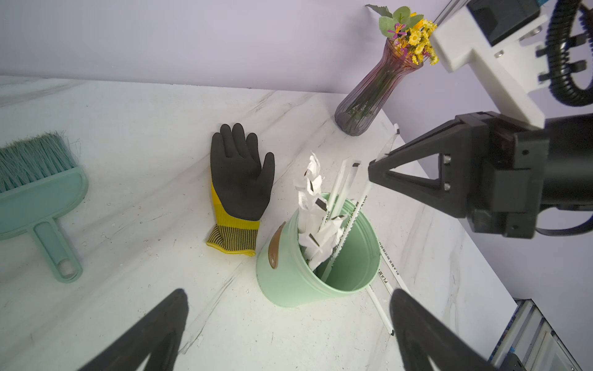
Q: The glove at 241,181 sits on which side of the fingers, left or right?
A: left
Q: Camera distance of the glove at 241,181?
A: 14.6 inches
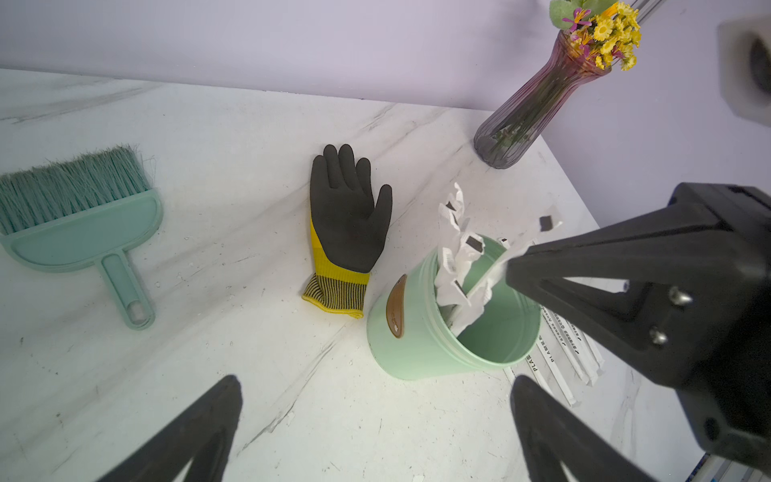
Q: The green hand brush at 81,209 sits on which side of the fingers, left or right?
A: left
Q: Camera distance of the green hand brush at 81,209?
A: 10.8 inches
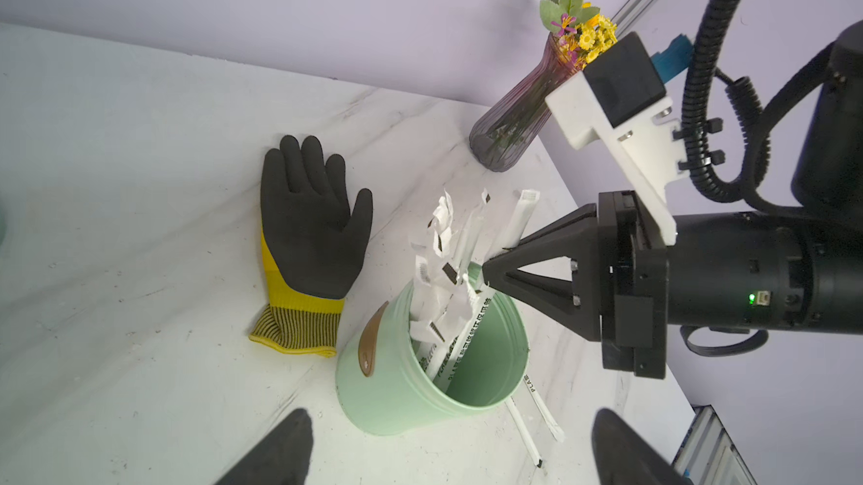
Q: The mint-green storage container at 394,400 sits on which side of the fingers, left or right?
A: left
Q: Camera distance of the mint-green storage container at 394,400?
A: 9.3 inches
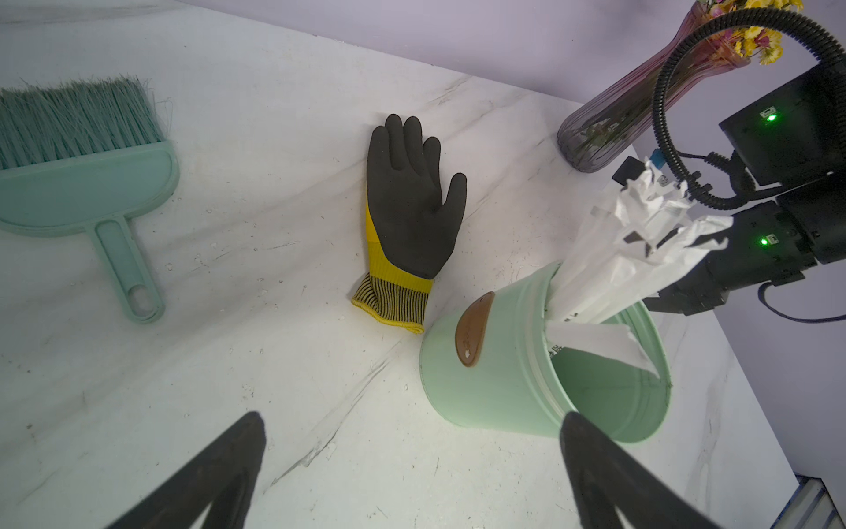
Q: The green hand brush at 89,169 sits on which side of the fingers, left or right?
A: left
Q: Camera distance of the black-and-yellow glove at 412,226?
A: 12.5 inches
